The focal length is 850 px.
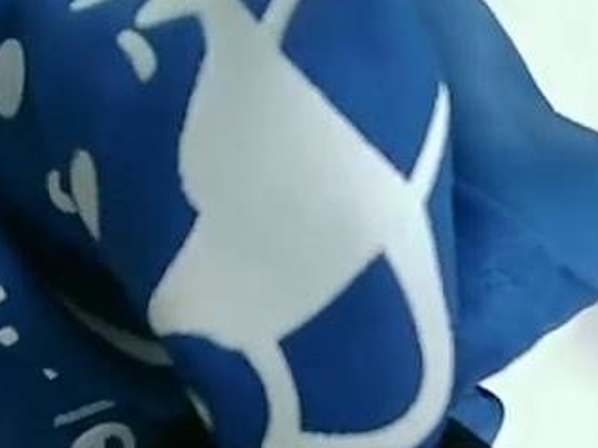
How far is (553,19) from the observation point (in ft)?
0.803

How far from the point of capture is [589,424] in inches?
9.91

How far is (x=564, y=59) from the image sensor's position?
24.5cm

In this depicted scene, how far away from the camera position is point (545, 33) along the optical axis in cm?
24.5
